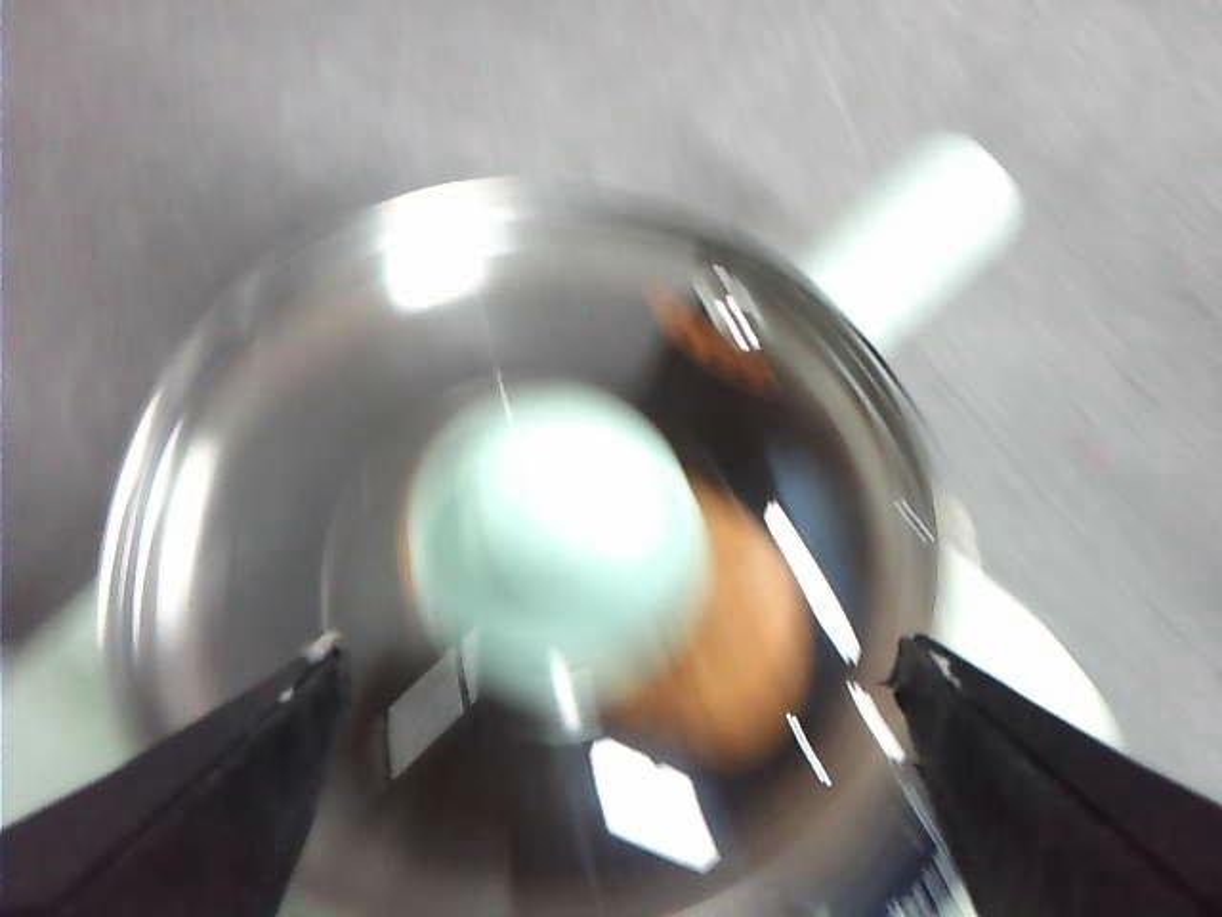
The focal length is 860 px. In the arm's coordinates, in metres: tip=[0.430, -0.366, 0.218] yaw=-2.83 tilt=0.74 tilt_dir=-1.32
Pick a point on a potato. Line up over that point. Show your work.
Potato: pixel (736, 640)
Going straight down, the gripper lands at: (618, 701)
Error right in the image: about 0.024 m
Error up in the image: about 0.012 m
Image right, in the arm's axes = (cos(yaw), sin(yaw)) = (cos(-2.83), sin(-2.83)) = (-0.952, -0.307)
Image up, in the arm's axes = (-sin(yaw), cos(yaw)) = (0.307, -0.952)
Move = error right * image right + error up * image up = 0.024 * (-0.952, -0.307) + 0.012 * (0.307, -0.952) = (-0.019, -0.019) m
Goal = tip + move = (0.430, -0.366) + (-0.019, -0.019) = (0.411, -0.385) m
Distance to move = sqrt((-0.019)^2 + (-0.019)^2) = 0.027 m
Lined up to begin with (within 0.02 m)? 0.027 >= 0.02, so no
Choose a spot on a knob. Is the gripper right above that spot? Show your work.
Knob: pixel (554, 535)
Going straight down, the gripper lands at: (618, 701)
Error right in the image: about -0.012 m
Error up in the image: about 0.021 m
Image right, in the arm's axes = (cos(yaw), sin(yaw)) = (cos(-2.83), sin(-2.83)) = (-0.952, -0.307)
Image up, in the arm's axes = (-sin(yaw), cos(yaw)) = (0.307, -0.952)
Move = error right * image right + error up * image up = -0.012 * (-0.952, -0.307) + 0.021 * (0.307, -0.952) = (0.018, -0.016) m
Goal = tip + move = (0.430, -0.366) + (0.018, -0.016) = (0.448, -0.382) m
Distance to move = sqrt(0.018^2 + (-0.016)^2) = 0.024 m
Lined up (within 0.02 m)? 0.024 >= 0.02, so no
